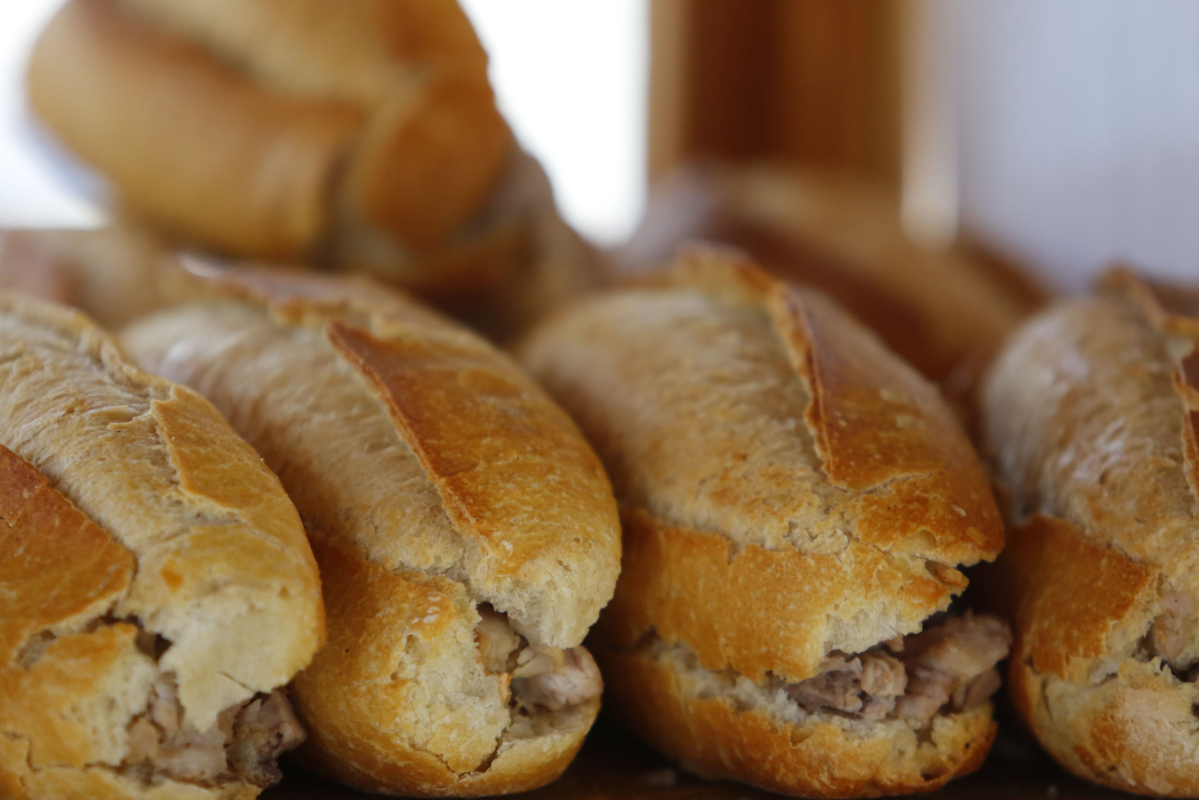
line length the meat filling in bread at pixel (913, 673) to the baguette sandwich at pixel (299, 89): 18.6 cm
farther from viewpoint the baguette sandwich at pixel (299, 89) vs the meat filling in bread at pixel (913, 673): The baguette sandwich
